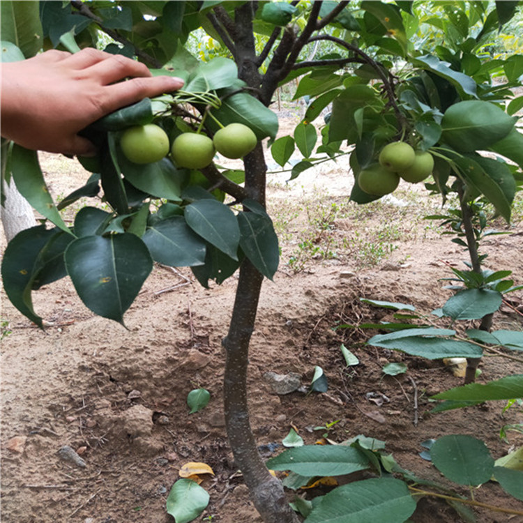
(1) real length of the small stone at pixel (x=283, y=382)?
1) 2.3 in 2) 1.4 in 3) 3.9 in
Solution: 1)
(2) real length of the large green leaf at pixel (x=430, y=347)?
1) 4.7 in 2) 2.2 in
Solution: 1)
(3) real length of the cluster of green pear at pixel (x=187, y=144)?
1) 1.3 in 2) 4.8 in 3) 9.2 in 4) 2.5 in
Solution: 2)
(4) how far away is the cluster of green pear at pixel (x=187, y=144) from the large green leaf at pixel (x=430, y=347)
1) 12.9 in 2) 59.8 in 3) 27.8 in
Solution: 1)
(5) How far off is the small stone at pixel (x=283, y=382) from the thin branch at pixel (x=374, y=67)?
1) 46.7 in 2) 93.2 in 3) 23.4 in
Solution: 3)
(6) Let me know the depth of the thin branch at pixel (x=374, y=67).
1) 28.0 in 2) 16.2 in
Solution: 1)
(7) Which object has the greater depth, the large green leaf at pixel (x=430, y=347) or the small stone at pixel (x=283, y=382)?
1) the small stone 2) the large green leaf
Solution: 1)
